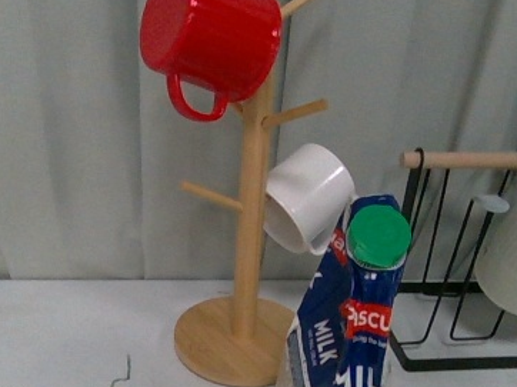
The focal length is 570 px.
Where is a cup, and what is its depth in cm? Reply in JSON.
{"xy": [210, 33], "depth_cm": 33.9}
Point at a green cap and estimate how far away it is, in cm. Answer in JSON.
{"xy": [379, 237], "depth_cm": 27.5}
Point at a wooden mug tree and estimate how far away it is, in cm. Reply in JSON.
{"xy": [230, 337], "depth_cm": 51.6}
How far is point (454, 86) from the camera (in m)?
0.506
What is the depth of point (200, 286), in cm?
61.7
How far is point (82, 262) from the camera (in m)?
0.599
